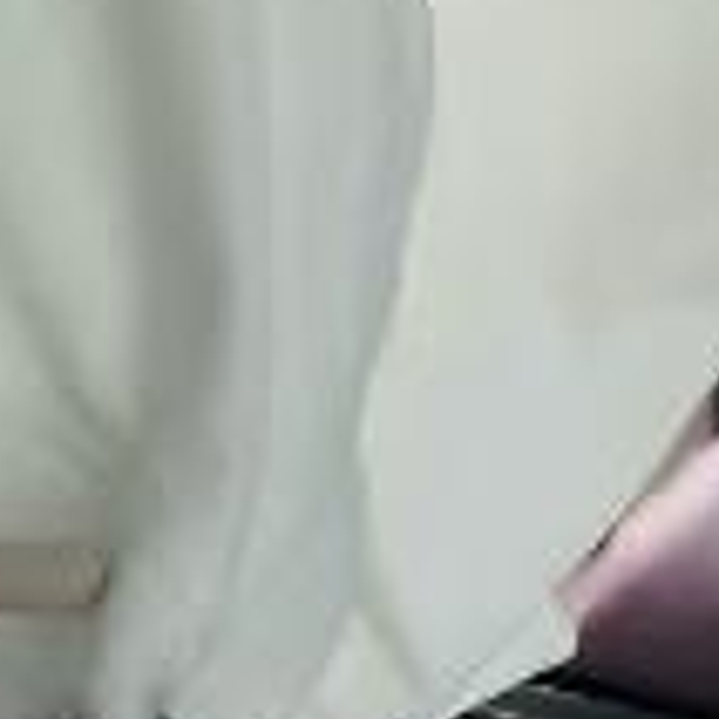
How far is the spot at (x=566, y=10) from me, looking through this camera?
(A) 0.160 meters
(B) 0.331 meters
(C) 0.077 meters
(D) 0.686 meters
B
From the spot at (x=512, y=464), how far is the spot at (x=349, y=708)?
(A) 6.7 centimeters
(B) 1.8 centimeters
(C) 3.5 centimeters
A
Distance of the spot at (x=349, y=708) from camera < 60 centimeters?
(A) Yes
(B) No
A
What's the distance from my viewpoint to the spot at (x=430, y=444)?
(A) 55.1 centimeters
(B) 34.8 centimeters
B
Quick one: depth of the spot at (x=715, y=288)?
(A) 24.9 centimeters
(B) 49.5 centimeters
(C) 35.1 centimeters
C
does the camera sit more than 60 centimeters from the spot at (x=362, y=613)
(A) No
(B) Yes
A
